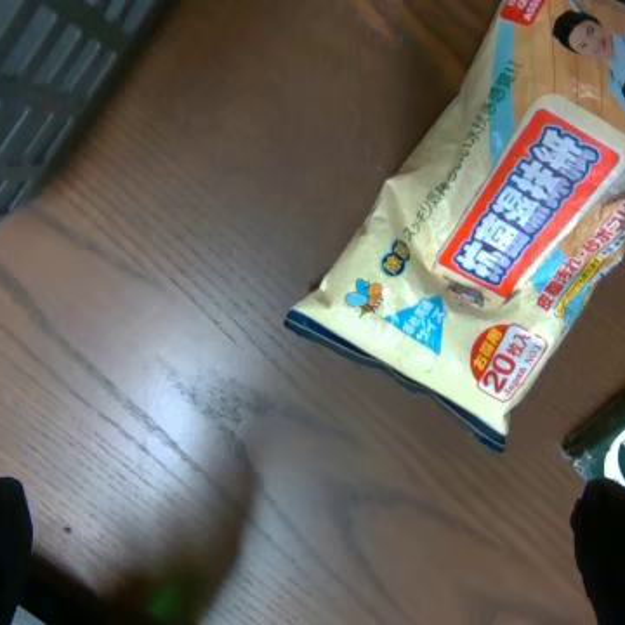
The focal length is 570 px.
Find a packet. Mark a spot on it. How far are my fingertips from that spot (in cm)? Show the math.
Where the fingertips would meet: pixel (289, 513), depth ≈ 9.5 cm
Packet: pixel (591, 105), depth ≈ 24.1 cm
Ahead = object depth − fingertip depth = 24.1 − 9.5 = 14.6 cm
Right of the fingertips ≈ 12.9 cm
Down from the fingertips ≈ -12.4 cm
Total distance = √(ahead² + right² + down²) = √(14.6² + 12.9² + (-12.4)²) = 23.1 cm
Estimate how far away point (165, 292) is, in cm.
32.4
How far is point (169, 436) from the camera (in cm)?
33.9
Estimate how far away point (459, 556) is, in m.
0.34
